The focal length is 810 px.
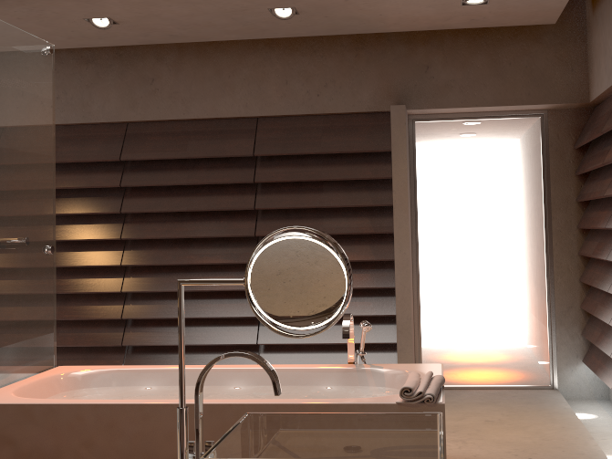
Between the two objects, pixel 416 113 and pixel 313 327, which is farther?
pixel 416 113

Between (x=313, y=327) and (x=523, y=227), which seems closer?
(x=313, y=327)

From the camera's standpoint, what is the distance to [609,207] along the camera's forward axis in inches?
192

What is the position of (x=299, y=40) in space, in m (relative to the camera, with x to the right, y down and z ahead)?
(-0.05, -1.35, 5.75)

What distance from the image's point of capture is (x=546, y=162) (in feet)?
18.8

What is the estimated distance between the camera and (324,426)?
66.6 inches

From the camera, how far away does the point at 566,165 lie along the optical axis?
5.70 m

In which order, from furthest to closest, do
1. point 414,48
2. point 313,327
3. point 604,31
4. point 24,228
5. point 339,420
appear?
point 414,48 > point 604,31 > point 24,228 > point 339,420 > point 313,327

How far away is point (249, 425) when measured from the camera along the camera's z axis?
5.63ft

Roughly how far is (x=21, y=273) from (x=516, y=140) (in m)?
3.51

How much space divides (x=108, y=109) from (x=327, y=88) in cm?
163

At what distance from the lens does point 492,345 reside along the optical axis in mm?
5823

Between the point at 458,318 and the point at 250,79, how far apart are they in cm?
229

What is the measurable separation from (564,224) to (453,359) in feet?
4.12

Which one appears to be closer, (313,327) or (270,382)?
(313,327)

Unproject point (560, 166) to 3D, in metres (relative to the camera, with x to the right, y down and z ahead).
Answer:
(1.83, -0.45, 5.71)

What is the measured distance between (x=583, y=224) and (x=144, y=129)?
321cm

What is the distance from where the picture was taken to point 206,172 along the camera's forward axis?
583 cm

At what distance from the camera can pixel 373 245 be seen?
5647 millimetres

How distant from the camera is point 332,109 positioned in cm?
572

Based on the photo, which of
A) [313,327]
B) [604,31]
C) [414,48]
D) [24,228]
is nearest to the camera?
[313,327]

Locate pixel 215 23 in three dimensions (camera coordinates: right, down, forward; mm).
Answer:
(-573, -1308, 5105)

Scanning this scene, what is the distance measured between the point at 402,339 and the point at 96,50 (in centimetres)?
306
